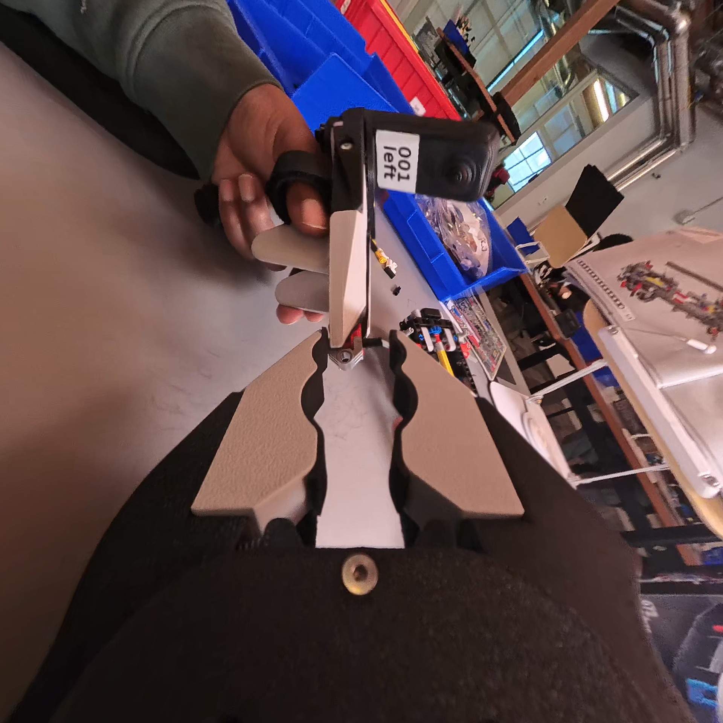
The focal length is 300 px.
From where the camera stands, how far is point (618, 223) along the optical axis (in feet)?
13.264

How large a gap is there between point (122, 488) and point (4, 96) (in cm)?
21.9

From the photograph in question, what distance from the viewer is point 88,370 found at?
13.4 centimetres

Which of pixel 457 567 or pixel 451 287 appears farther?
pixel 451 287

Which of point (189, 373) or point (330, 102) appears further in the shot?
point (330, 102)

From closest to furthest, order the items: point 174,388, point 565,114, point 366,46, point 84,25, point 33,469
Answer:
point 33,469, point 174,388, point 84,25, point 366,46, point 565,114

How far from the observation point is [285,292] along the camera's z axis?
18.8cm

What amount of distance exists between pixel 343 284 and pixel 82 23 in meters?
0.225

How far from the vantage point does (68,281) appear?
5.65 inches

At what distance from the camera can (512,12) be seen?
476.6 cm

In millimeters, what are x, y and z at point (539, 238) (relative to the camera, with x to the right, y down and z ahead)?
(1175, -815, 2004)

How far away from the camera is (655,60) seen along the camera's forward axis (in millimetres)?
3170

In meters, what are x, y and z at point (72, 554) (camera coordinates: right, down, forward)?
(-0.102, 0.068, 0.107)

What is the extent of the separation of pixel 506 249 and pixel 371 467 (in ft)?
2.000

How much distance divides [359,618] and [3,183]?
231 millimetres

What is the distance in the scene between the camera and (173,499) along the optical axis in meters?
0.064

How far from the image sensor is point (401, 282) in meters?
0.413

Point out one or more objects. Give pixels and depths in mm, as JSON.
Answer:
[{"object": "partly built lego model", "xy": [434, 336], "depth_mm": 275}, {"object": "black pin", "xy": [373, 342], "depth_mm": 144}, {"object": "printed sheet", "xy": [479, 332], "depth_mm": 555}, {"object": "open instruction book", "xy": [665, 297], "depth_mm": 404}]
